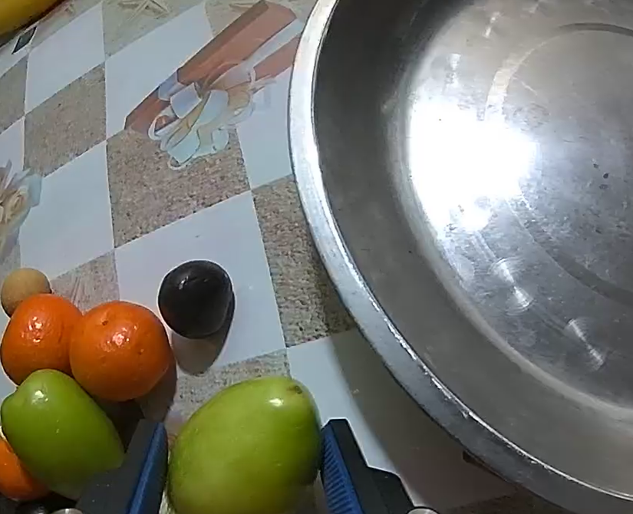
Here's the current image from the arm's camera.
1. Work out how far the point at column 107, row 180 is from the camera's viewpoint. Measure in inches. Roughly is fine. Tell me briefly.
About 8 in from the camera.
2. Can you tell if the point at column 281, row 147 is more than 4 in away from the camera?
Yes
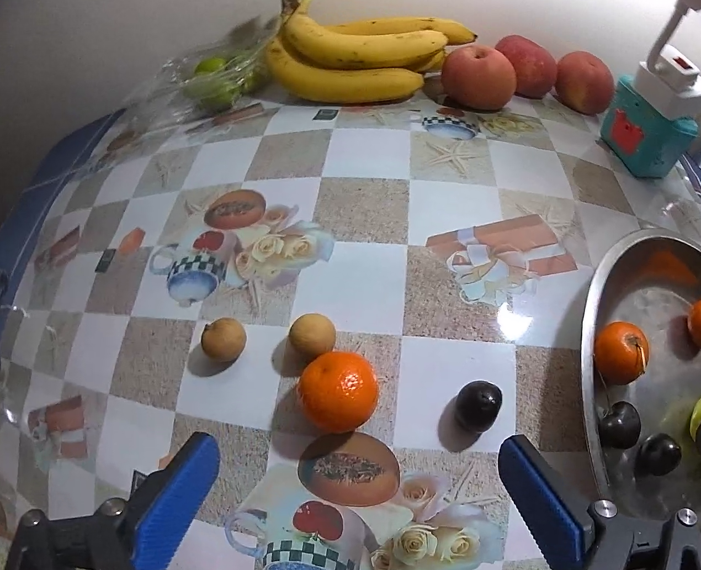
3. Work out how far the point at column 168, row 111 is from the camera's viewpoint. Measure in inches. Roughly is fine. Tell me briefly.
About 14 in from the camera.
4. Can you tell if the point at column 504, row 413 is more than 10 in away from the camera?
No
